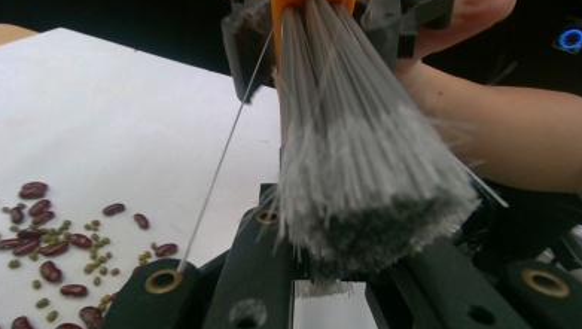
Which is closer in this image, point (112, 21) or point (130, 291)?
point (130, 291)

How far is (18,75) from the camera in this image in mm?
370

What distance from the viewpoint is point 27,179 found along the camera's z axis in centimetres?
25.5

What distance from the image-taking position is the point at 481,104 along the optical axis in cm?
24.8

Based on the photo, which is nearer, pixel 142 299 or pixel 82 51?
pixel 142 299

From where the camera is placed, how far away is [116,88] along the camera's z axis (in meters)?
0.40

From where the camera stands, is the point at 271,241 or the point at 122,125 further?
the point at 122,125

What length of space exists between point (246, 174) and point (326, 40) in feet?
0.87

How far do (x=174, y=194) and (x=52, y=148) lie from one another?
0.12m

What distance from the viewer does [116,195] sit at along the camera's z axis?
0.27m

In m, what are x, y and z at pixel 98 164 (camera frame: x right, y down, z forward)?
(-0.175, 0.000, 0.289)

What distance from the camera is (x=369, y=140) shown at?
2.10 inches

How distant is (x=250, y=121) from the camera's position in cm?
41.8

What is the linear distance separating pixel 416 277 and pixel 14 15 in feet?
4.75

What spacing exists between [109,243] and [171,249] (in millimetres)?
44

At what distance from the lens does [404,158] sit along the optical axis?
0.05m

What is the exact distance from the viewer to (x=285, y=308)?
0.178 feet

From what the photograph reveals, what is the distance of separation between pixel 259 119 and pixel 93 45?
11.56 inches

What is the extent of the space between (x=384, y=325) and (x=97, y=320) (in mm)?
186

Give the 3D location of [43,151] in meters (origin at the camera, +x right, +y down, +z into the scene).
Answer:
(-0.224, -0.012, 0.285)

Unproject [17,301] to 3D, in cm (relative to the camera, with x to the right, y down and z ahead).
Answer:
(-16.1, 8.1, 18.5)

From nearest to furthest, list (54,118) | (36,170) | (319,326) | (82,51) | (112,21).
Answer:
(319,326), (36,170), (54,118), (82,51), (112,21)

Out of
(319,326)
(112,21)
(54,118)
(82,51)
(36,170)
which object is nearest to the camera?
(319,326)
